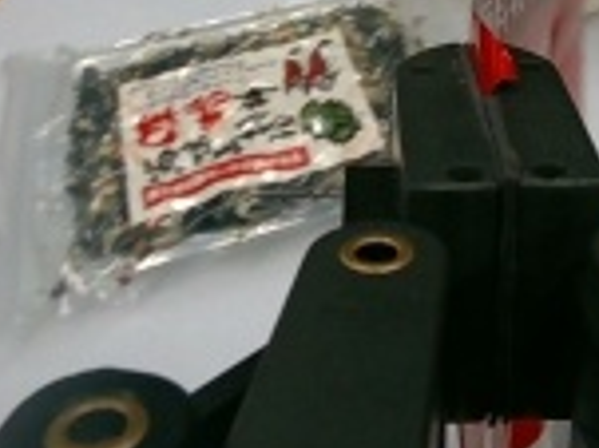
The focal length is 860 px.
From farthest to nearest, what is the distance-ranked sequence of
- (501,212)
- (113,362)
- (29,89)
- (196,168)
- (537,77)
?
1. (29,89)
2. (196,168)
3. (113,362)
4. (537,77)
5. (501,212)

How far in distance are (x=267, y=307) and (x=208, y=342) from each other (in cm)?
2.8

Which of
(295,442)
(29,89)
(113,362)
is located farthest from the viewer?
(29,89)

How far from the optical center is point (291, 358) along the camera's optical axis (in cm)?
6.7

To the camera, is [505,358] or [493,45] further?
[493,45]

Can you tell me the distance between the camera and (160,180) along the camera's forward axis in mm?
408

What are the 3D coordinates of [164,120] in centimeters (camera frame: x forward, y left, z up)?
(43.4, 6.5, 5.1)

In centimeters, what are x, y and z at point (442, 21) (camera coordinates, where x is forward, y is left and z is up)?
(45.1, -7.7, 10.9)

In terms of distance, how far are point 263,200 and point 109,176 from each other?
81 mm

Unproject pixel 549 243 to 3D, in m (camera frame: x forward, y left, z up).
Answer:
(0.085, -0.025, -0.002)

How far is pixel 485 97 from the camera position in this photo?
4.13 inches

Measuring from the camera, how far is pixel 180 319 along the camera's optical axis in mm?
377

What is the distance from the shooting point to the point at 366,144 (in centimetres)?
39.5

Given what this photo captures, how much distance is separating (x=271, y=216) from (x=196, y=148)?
0.06 metres

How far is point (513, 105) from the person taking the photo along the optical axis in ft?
0.33

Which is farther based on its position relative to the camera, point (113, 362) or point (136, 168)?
point (136, 168)

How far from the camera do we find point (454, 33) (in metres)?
0.44

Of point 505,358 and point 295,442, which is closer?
point 295,442

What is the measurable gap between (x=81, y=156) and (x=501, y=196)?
367mm

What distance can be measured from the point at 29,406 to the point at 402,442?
0.03m

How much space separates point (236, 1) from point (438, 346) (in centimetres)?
47.0

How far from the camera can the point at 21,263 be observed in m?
0.40

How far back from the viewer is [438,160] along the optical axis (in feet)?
0.30
